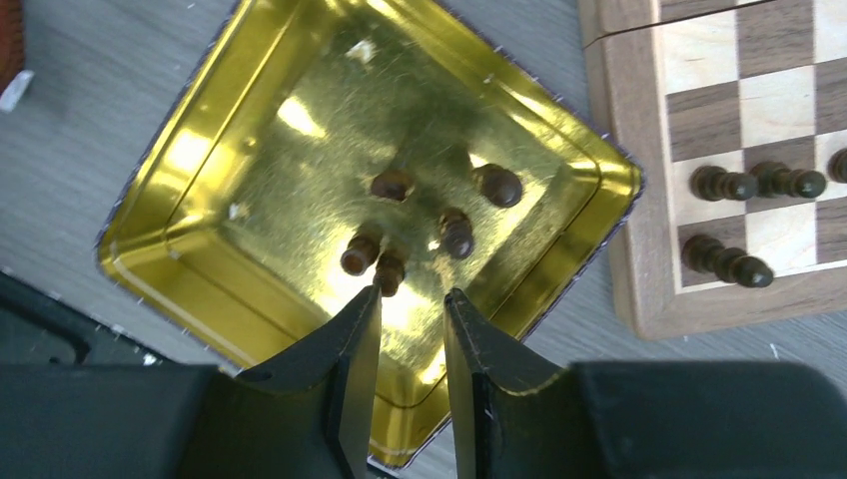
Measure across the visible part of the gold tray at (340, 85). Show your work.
True size ~ 16.8 cm
Opposite edges: (190, 83), (536, 322)
Size in pixels = sqrt((536 - 190)**2 + (322 - 83)**2) = 421 px
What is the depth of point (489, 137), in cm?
21.1
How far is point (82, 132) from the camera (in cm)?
22.4
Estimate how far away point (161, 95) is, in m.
0.22
